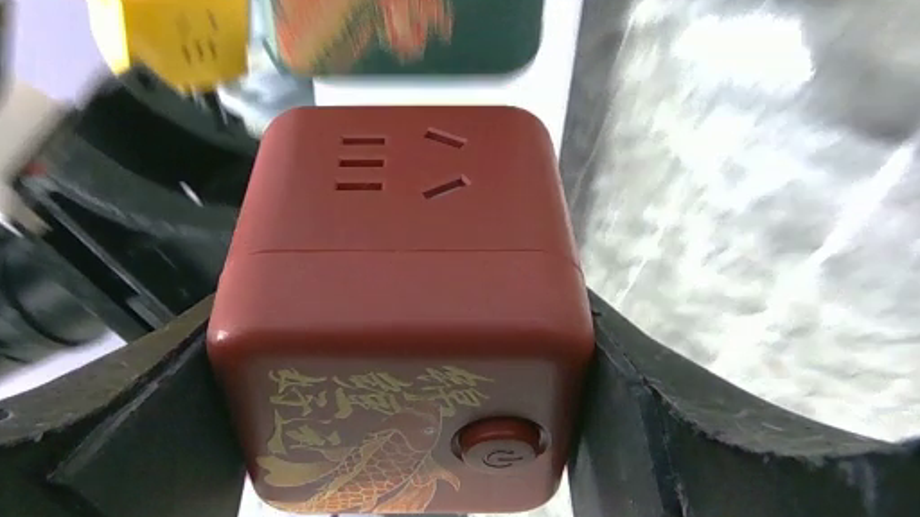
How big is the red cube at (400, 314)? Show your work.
True span ≈ 7.3 cm
Opposite edges: (400, 106), (400, 512)
Span in pixels = 512 - 106 = 406 px
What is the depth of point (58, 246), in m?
0.222
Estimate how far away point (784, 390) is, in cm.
21.4
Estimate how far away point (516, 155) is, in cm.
12.3
